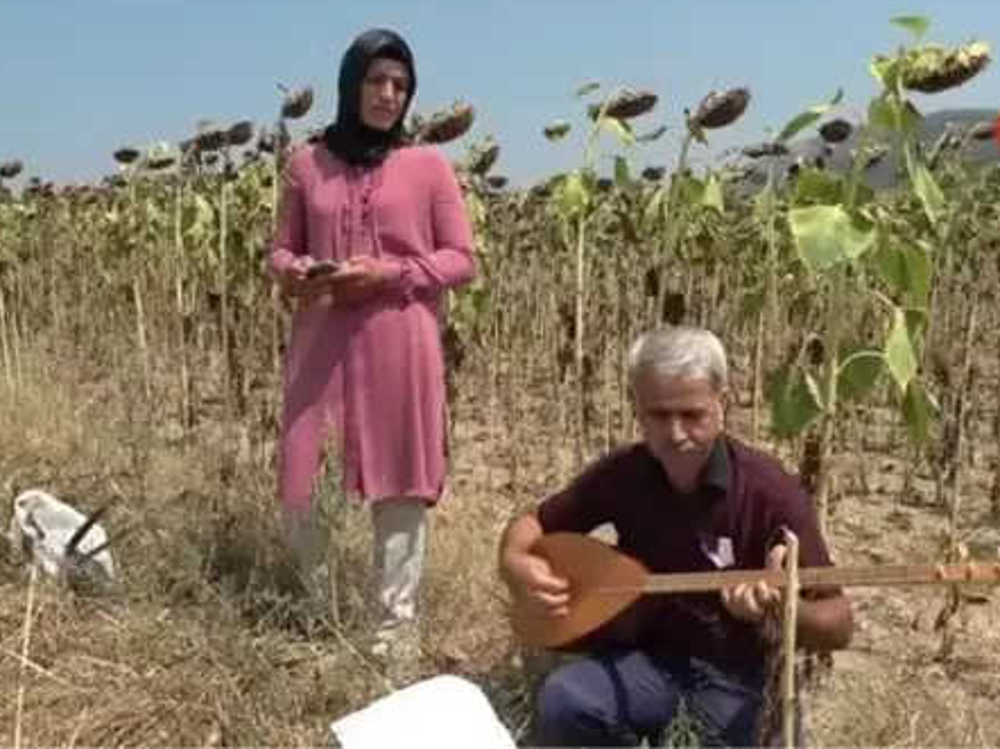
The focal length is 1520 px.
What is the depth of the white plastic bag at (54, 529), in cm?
358.1
